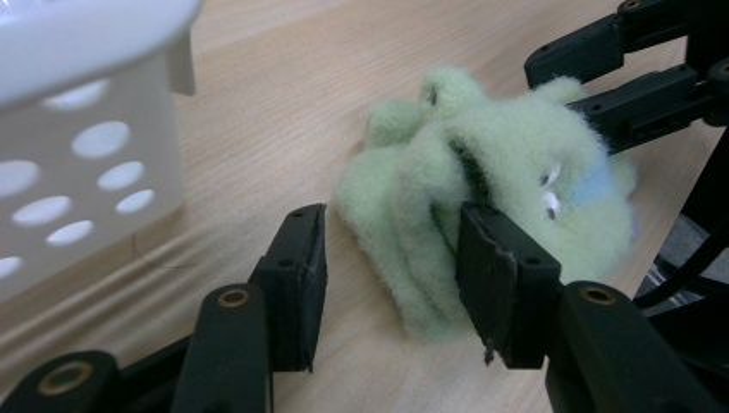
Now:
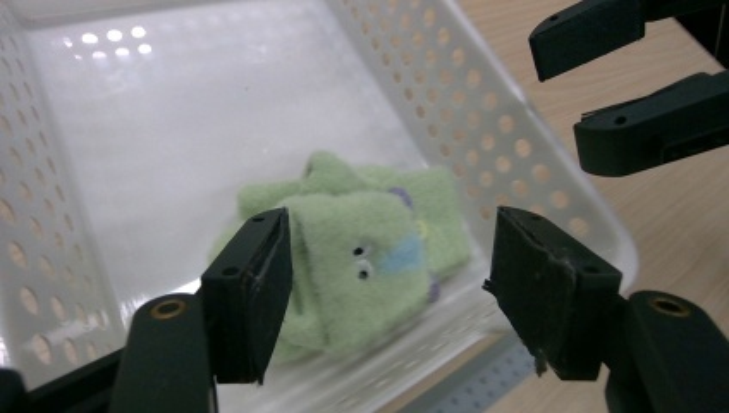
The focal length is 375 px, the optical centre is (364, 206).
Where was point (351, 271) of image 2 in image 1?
moved
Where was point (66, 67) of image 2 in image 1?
out of view
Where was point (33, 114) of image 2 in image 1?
out of view
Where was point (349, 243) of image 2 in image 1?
moved
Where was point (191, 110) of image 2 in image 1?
out of view
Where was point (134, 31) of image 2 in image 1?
out of view
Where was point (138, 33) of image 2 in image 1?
out of view
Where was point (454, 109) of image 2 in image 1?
out of view
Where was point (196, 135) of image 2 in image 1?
out of view
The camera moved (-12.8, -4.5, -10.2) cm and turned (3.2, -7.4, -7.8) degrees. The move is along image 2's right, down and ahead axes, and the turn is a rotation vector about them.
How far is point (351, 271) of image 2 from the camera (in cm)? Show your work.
Match in image 1: it moved, so can't triangulate
Estimated depth ~ 15.2 cm
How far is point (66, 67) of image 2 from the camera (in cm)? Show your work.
Match in image 1: out of view, so can't triangulate
Estimated depth ~ 20.9 cm
